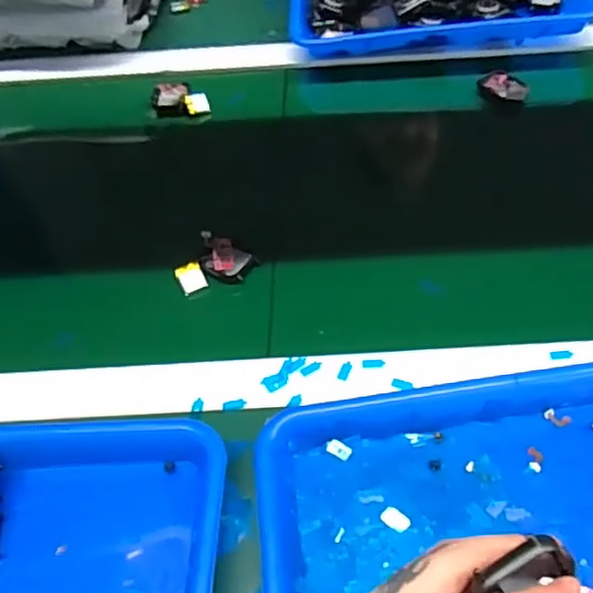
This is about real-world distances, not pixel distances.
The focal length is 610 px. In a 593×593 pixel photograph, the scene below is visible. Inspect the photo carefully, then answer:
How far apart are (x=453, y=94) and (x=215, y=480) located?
48.7cm

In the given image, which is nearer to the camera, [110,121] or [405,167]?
[110,121]

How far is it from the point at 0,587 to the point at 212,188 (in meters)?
0.755

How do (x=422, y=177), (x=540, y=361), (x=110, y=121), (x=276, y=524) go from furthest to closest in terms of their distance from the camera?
(x=422, y=177), (x=110, y=121), (x=540, y=361), (x=276, y=524)

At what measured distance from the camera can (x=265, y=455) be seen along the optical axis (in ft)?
1.197

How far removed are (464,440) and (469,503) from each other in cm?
4.4

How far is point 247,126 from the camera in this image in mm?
995

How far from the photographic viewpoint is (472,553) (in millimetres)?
210

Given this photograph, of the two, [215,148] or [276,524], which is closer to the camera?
[276,524]

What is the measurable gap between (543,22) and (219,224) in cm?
57.3

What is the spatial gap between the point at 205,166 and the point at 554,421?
2.524 feet

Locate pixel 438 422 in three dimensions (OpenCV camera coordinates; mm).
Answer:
(92, 82, 382)

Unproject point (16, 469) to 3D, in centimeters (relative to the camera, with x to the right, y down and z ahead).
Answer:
(-17.2, 10.9, 38.8)

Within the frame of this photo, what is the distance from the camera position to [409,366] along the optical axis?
1.397 feet

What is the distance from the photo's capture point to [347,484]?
368 mm

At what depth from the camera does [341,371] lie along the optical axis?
0.430 m

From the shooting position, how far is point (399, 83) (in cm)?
68.1

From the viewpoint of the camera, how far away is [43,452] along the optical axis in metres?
0.394

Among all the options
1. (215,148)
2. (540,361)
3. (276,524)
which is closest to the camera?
(276,524)

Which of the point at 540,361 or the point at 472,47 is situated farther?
the point at 472,47

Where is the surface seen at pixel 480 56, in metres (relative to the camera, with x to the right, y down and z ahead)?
(0.202, -0.256, 0.681)

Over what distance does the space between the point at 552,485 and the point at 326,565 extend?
0.146 metres

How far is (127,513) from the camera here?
1.241 ft
